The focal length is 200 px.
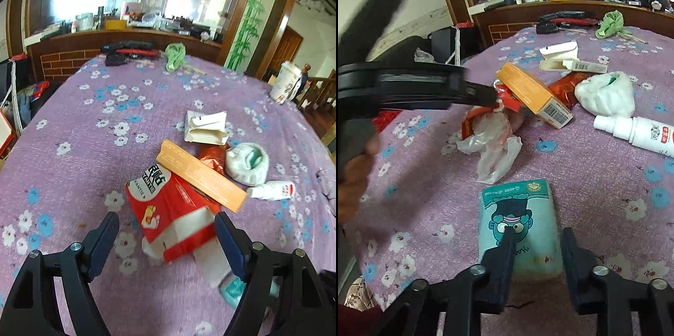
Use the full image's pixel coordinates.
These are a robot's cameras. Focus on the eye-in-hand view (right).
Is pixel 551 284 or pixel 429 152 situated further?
pixel 429 152

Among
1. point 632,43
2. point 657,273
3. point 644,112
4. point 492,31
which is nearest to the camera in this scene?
point 657,273

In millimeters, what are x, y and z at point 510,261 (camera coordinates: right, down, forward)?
(1, 44, 87)

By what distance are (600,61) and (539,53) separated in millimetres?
143

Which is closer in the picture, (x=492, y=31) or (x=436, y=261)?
(x=436, y=261)

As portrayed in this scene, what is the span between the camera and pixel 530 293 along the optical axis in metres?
0.116

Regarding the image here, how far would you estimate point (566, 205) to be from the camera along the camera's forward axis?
15.2 cm

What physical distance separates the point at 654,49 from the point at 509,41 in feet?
1.297

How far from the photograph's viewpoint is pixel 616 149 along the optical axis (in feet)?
0.562

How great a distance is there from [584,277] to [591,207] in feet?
0.281

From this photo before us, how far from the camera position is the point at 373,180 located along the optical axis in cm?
25.6

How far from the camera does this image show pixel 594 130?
0.194m

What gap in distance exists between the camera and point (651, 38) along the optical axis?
0.379m

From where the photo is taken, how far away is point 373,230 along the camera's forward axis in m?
0.187

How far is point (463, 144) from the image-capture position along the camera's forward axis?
181mm

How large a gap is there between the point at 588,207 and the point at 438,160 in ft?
0.583

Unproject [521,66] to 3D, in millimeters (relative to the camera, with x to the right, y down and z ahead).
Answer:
(24, -197, 346)
